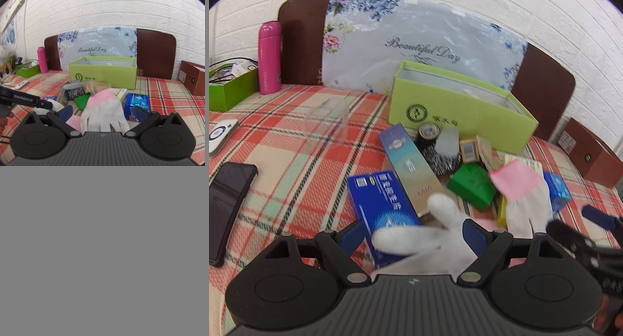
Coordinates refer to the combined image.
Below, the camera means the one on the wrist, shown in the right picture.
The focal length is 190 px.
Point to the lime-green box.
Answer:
[457, 116]

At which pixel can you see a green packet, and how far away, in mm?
[471, 185], 238 mm

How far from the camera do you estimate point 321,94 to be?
1.227ft

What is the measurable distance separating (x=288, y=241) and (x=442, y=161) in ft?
0.658

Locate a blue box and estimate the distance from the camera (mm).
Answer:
[384,203], 193 mm

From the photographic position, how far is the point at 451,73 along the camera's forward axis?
39.6cm

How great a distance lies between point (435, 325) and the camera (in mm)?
38

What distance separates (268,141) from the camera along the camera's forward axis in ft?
0.769

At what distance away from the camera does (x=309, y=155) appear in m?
0.239

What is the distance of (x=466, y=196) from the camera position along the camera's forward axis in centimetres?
23.6

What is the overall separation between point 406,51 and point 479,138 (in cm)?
27.3

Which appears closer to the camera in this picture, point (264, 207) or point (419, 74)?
point (264, 207)

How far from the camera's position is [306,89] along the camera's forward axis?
386mm

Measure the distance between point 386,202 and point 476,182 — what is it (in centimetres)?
12.2

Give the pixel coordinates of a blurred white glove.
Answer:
(416,238)

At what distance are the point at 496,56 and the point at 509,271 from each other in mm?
469

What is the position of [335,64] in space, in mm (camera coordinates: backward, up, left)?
(-388, 271, 191)

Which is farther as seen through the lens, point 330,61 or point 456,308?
point 330,61

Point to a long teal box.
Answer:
(413, 168)

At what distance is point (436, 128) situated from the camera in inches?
10.96

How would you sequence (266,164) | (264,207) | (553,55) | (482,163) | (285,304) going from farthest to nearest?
(553,55) > (482,163) > (266,164) > (264,207) > (285,304)

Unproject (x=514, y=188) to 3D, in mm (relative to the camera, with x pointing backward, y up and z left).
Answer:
(-220, -16, -128)
